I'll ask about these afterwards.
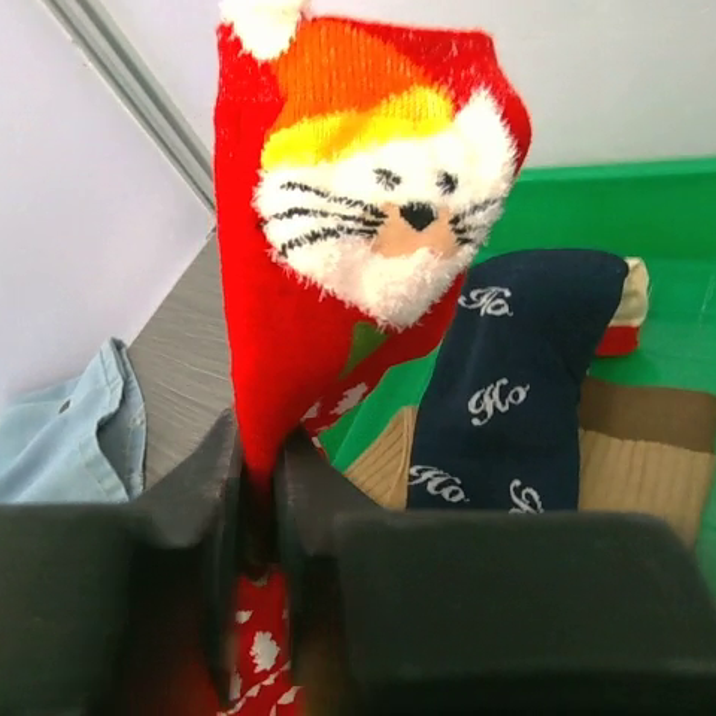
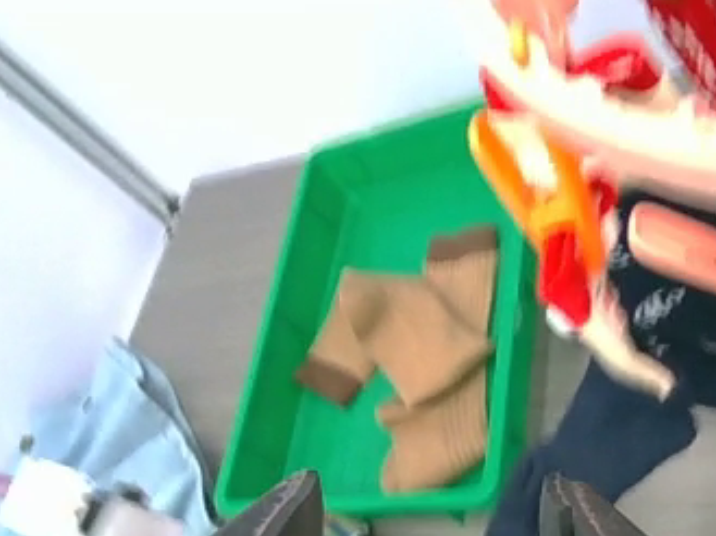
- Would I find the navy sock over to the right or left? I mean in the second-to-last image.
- right
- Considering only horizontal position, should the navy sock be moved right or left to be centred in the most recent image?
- left
